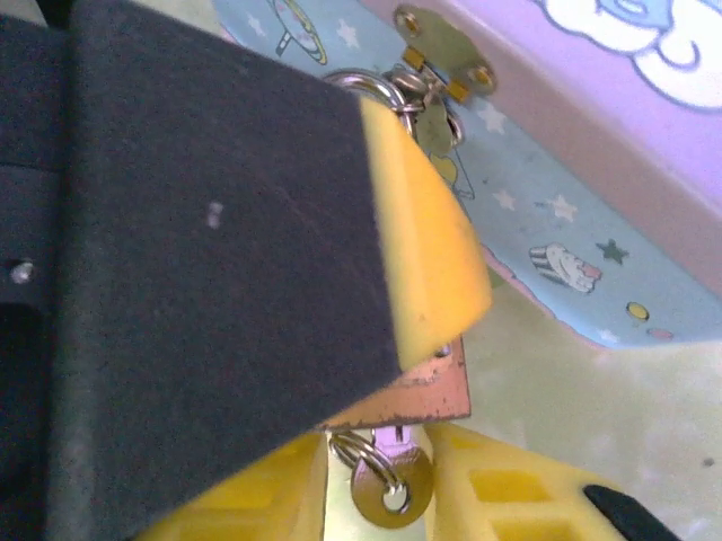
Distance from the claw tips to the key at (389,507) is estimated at 1.4 cm.
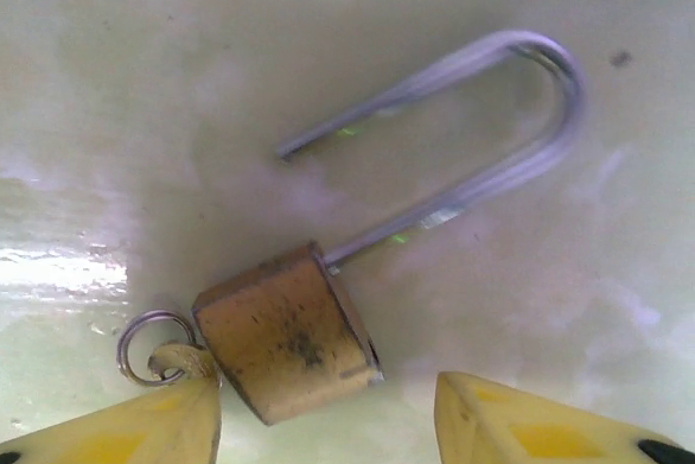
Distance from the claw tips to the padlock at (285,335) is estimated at 1.9 cm.
